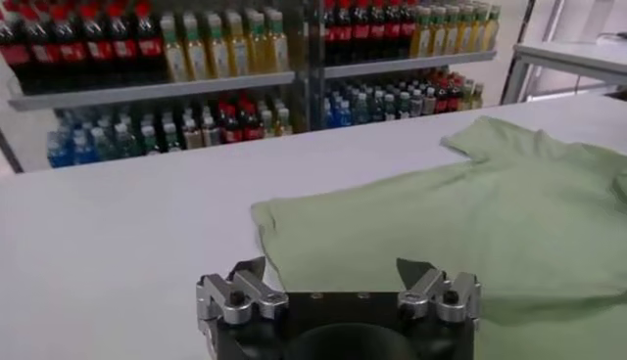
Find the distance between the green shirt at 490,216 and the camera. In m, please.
0.384 metres

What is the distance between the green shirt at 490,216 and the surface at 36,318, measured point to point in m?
0.467 metres

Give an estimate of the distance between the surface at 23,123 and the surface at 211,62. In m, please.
0.825 metres

